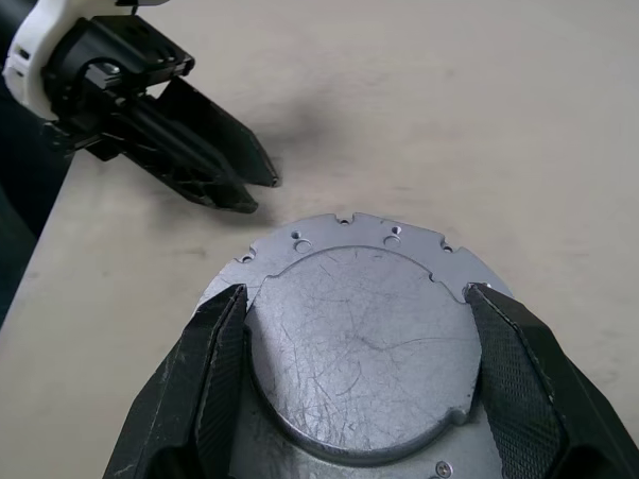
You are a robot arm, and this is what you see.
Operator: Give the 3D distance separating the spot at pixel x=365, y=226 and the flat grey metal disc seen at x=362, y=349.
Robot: About 1.5 inches apart.
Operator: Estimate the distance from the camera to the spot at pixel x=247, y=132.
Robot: That's 8.3 inches.
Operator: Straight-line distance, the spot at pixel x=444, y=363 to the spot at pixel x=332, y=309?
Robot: 1.1 inches
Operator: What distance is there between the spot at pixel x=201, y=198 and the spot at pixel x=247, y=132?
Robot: approx 1.8 inches
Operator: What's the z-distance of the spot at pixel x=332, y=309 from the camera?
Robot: Maybe 4.0 inches.
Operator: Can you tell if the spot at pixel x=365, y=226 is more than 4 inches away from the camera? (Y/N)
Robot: Y
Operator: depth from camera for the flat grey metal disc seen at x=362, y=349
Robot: I'd say 3.8 inches.
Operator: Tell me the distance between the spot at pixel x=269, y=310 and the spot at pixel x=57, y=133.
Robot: Roughly 5.1 inches in a straight line.
